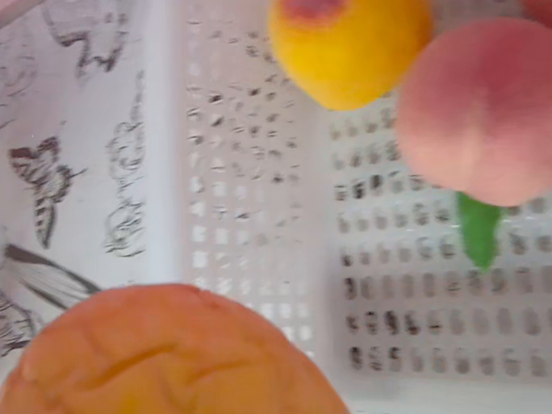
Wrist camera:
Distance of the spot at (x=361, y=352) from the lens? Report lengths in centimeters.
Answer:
28.9 centimeters
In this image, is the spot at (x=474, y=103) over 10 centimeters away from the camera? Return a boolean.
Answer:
True
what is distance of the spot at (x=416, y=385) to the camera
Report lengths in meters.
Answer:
0.277 meters
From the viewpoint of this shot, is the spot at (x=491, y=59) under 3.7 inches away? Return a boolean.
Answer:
False
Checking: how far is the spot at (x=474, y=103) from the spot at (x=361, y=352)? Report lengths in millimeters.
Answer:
129 millimeters
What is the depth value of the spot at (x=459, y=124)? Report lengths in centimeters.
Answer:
22.3 centimeters
